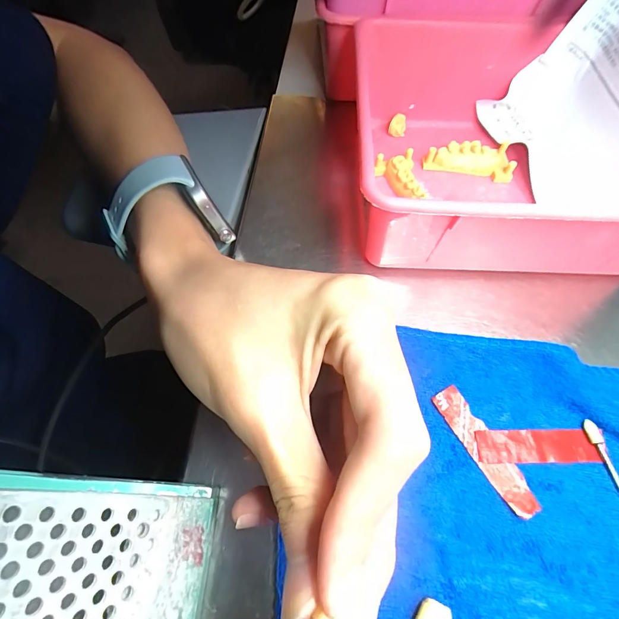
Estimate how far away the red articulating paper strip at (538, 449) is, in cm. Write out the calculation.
Opposite edges: (477, 448), (595, 446)
Physical size ≈ 5.3 cm
Apparent size = √((595 − 477)² + (448 − 446)²) = 118 px
Focal length ≈ 370 px
Depth = focal length × physical size / apparent size = 370 × 5.3 / 118 = 16.6 cm
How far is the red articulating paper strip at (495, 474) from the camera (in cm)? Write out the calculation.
Opposite edges: (440, 391), (534, 516)
Physical size ≈ 7.0 cm
Apparent size = √((534 − 440)² + (516 − 391)²) = 156 px
Depth = focal length × physical size / apparent size = 370 × 7.0 / 156 = 16.6 cm
